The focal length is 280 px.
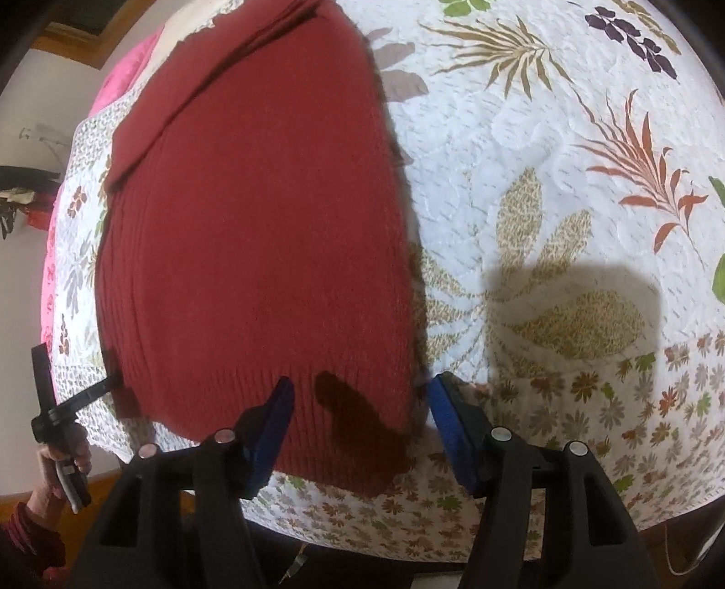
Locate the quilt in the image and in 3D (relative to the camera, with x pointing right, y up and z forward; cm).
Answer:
(567, 203), at (8.3, 3.8, 8.6)

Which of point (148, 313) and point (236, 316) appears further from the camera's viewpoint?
point (148, 313)

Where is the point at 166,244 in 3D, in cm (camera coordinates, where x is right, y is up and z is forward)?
(-17.1, 4.6, 19.8)

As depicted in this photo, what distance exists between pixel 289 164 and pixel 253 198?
31mm

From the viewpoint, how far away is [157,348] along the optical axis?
0.655ft

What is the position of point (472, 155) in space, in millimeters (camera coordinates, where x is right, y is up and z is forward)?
(49, 63, 108)

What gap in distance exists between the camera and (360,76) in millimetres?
132

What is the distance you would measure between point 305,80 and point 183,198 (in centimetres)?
13.8

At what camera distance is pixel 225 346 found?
16.0 cm

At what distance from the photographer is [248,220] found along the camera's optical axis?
0.517ft

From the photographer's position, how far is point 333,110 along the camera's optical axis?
138 millimetres

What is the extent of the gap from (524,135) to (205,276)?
206 millimetres

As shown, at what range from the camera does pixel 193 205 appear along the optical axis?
7.34 inches

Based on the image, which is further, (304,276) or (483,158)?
(304,276)

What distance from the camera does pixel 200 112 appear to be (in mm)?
204

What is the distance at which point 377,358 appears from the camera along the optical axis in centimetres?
11.9

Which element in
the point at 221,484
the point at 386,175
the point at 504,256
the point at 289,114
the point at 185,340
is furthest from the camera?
the point at 185,340

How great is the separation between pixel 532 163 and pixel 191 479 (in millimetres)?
169

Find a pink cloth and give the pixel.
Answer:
(125, 75)
